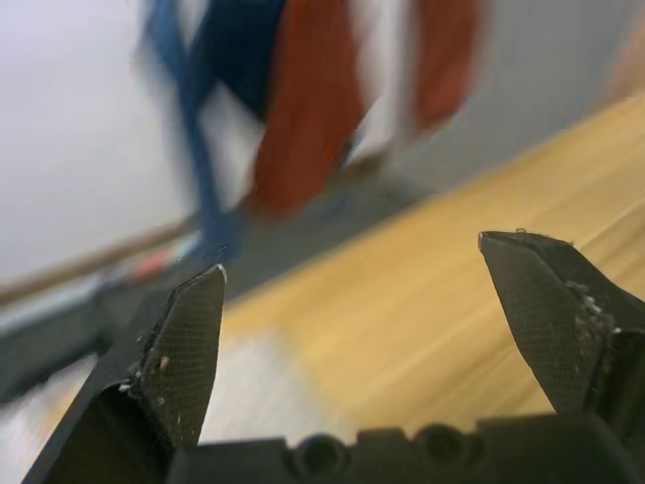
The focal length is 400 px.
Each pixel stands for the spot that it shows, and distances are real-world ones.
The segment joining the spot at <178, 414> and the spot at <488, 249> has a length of 8 cm.
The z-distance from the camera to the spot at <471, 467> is 5 cm.
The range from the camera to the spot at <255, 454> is 6 cm.
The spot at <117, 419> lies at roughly 6 cm from the camera.
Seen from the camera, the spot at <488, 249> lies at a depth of 10 cm.
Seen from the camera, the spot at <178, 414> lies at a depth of 7 cm.
